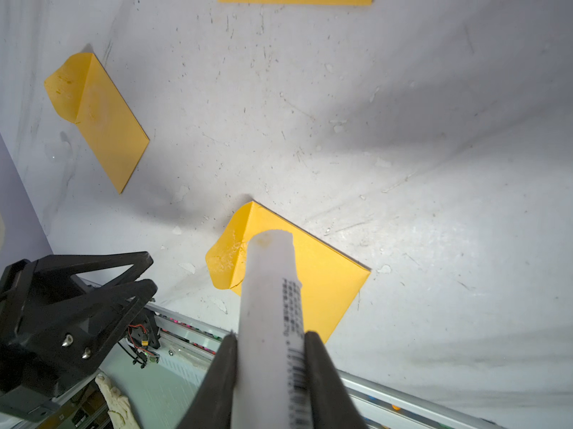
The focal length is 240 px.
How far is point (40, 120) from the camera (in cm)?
38.4
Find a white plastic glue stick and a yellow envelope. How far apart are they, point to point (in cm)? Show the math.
White plastic glue stick: at (271, 394), depth ~ 6.6 cm
Yellow envelope: at (85, 97), depth ~ 29.7 cm
Offset in the image plane ~ 28.8 cm
Depth offset = 29.7 - 6.6 = 23.1 cm
Total distance = sqrt(offset in the image plane**2 + depth offset**2) = sqrt(28.8**2 + 23.1**2) = 36.9 cm
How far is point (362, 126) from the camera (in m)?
0.156
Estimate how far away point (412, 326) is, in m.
0.182
